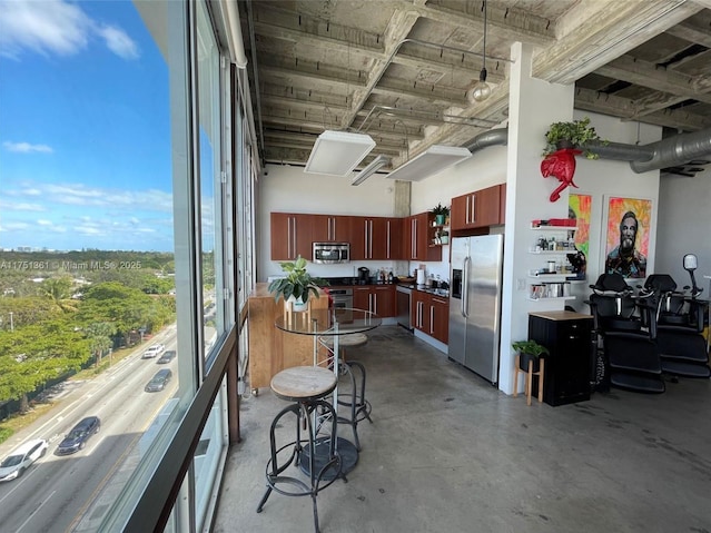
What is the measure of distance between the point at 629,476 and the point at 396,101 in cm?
464

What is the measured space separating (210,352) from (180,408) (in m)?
0.70

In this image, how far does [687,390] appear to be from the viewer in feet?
11.8

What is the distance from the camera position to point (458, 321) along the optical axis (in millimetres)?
4331

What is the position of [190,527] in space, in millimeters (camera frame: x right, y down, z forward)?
(-750, 1189, 1413)

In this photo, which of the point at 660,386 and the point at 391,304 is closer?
the point at 660,386

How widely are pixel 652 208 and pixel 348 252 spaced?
4951 millimetres

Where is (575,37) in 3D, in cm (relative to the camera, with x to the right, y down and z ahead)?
(202, -210, 285)

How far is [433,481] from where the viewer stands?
216 cm

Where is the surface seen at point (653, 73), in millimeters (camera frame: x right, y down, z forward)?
(3314, -2141, 3461)

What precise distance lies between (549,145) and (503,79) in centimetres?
102

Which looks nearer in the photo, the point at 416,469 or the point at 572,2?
the point at 416,469

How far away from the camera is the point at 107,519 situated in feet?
2.20

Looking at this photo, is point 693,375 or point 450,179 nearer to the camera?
point 693,375

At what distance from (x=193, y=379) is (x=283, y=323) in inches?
48.7

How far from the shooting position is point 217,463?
227cm

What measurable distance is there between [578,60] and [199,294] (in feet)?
12.9

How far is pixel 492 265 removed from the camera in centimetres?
365

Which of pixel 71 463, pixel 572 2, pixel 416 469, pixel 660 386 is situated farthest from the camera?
pixel 660 386

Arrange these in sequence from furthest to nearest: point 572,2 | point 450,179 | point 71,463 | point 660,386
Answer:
point 450,179
point 660,386
point 572,2
point 71,463

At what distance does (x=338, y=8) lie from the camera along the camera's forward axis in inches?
110

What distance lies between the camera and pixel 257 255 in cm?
611

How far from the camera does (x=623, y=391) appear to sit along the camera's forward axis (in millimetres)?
3593
